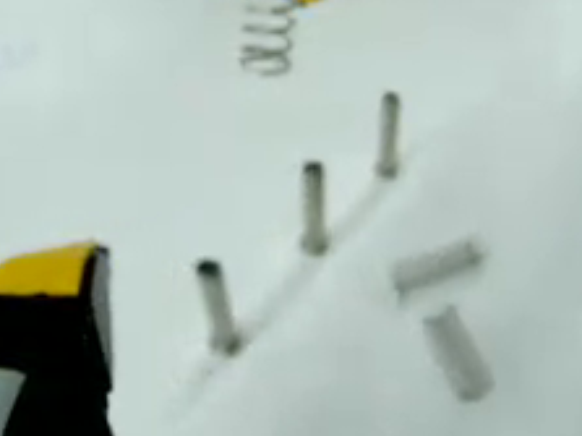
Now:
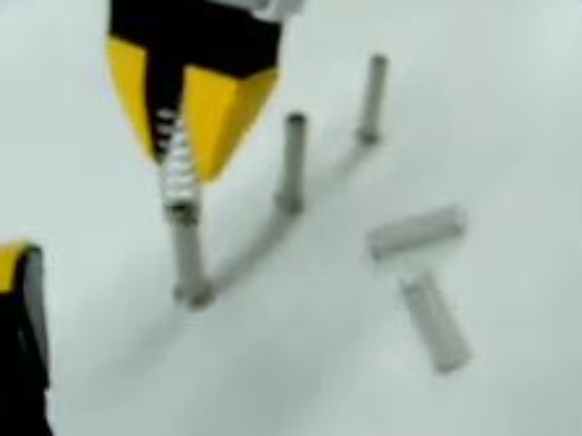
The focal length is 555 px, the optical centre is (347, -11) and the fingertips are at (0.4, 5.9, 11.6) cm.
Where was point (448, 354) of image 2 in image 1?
[469, 383]
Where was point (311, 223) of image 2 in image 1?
[336, 262]
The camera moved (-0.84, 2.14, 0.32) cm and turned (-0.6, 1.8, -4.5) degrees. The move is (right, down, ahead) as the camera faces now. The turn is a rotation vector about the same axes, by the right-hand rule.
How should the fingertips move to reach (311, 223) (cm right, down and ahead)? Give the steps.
Match in image 1: (336, 262)
Lens distortion: too large to triangulate
Depth by eye ≈ 26.7 cm
Right of the camera ≈ -1.8 cm
Down from the camera ≈ 12.0 cm
From the fingertips = (right, down, depth) − fingertips = (-1.8, 12.0, 26.7) − (0.4, 5.9, 11.6) = (-2.2, 6.1, 15.1) cm
If I closed now, would that point be between the fingertips? no
